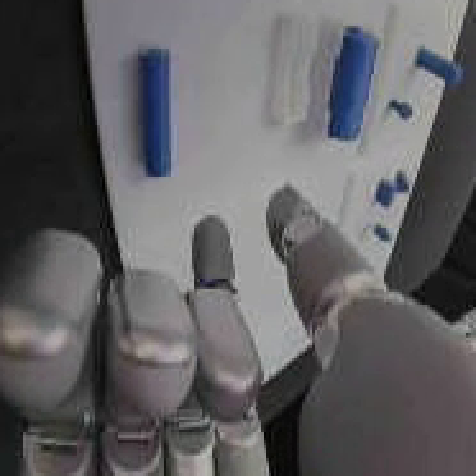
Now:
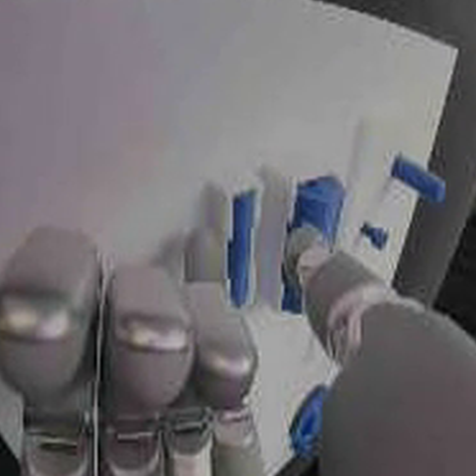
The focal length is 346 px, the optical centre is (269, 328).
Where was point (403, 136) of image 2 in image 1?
[427, 29]
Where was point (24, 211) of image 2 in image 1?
out of view
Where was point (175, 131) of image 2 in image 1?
out of view
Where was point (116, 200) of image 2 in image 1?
out of view
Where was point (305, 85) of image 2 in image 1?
out of view
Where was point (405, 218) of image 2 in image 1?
[427, 118]
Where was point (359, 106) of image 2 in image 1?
out of view
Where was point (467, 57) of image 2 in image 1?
out of view
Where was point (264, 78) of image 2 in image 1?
out of view
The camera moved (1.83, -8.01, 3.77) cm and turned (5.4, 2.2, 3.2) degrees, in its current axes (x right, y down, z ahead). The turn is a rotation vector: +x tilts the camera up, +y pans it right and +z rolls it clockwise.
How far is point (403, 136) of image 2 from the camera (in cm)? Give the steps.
Same point in image 1: (427, 29)
Lens distortion: too large to triangulate
Estimated depth ≈ 24.4 cm
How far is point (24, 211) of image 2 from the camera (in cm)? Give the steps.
Same point in image 1: out of view, so can't triangulate
Estimated depth ≈ 8.9 cm
